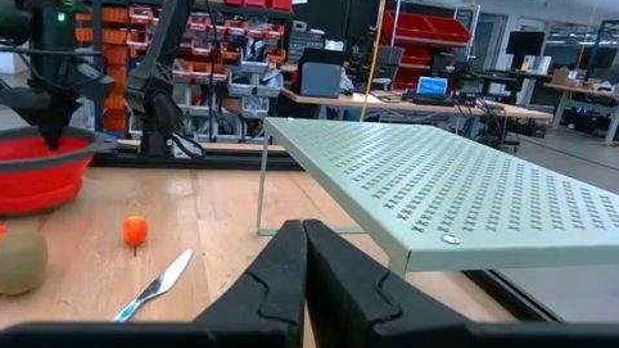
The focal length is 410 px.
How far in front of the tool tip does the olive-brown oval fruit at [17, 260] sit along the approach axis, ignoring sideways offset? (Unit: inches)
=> 8.4 in
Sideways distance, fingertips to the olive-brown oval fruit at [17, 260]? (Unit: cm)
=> left by 22.7 cm
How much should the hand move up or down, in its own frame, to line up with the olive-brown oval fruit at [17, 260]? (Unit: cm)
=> down by 15.1 cm
